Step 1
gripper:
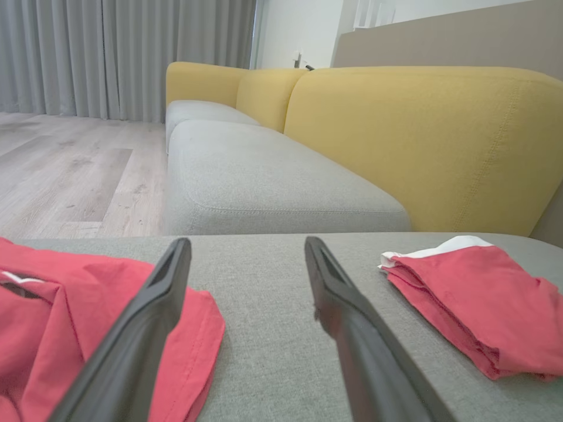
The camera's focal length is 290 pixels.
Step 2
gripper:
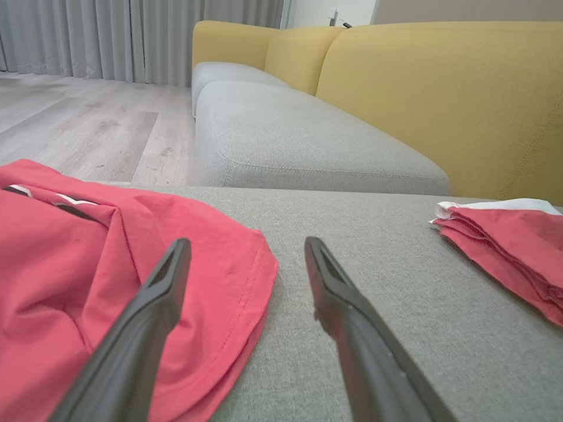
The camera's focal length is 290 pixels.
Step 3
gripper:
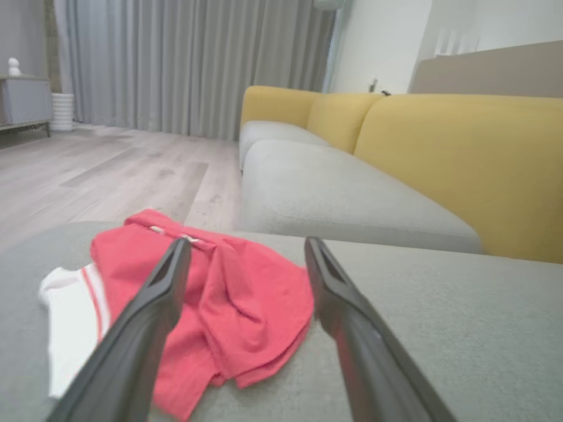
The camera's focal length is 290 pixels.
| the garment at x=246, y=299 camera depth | 10 inches. |
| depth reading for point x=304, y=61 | 133 inches. |
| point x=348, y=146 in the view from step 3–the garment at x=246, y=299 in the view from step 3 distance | 63 inches. |
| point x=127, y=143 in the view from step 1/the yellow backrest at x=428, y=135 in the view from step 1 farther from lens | Point x=127, y=143 in the view from step 1. |
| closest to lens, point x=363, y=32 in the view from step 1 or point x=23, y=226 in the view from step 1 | Point x=23, y=226 in the view from step 1. |
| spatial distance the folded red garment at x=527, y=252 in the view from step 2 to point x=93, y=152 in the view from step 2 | 58 inches. |
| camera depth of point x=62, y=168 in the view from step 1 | 57 inches. |
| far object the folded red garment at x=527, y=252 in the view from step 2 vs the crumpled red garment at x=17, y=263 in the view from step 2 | The folded red garment. |
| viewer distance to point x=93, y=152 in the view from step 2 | 48 inches. |
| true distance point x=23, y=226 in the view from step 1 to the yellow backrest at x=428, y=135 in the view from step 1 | 51 inches. |
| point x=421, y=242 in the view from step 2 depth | 11 inches. |
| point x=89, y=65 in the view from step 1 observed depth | 107 inches. |
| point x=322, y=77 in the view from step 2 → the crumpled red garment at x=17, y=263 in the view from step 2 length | 61 inches. |
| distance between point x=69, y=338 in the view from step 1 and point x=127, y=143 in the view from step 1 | 92 inches. |
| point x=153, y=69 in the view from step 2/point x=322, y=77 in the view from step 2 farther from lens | Point x=153, y=69 in the view from step 2. |
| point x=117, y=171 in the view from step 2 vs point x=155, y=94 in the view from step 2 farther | Point x=155, y=94 in the view from step 2. |
